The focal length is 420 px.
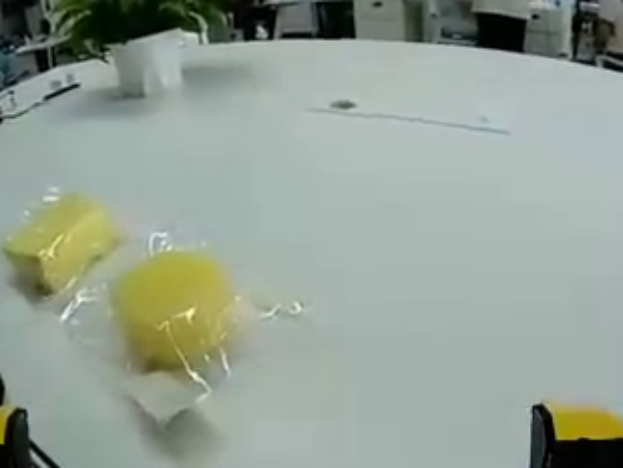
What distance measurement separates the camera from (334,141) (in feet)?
1.670

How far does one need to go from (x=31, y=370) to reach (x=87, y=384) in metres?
0.054

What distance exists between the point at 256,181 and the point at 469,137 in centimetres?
27.0

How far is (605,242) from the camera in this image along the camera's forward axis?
30.8 cm

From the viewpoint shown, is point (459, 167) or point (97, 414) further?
point (459, 167)

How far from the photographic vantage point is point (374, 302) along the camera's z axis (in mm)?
284

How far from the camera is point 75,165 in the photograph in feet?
1.763

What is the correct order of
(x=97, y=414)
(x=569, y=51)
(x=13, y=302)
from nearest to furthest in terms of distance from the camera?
(x=97, y=414) < (x=13, y=302) < (x=569, y=51)

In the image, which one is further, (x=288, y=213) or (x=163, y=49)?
(x=163, y=49)

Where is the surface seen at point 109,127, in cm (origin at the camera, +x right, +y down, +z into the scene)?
(-34.8, -18.5, 65.9)

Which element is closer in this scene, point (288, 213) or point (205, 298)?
point (205, 298)

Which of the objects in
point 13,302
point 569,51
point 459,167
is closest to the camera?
point 13,302

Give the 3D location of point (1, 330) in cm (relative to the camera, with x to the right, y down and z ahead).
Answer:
(-25.2, 8.2, 27.3)

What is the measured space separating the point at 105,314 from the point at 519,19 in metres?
2.802

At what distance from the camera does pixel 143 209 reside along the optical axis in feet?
1.347

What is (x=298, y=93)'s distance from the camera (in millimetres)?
688

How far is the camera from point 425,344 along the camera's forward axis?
250 millimetres

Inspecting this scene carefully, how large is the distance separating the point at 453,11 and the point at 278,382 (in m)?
3.266

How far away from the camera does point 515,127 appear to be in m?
0.517

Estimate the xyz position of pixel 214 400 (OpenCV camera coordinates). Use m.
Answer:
(-0.055, 0.097, 0.226)

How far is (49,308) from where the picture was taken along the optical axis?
295 mm

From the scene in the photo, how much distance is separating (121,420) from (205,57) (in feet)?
3.512

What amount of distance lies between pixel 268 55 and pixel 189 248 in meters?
0.807
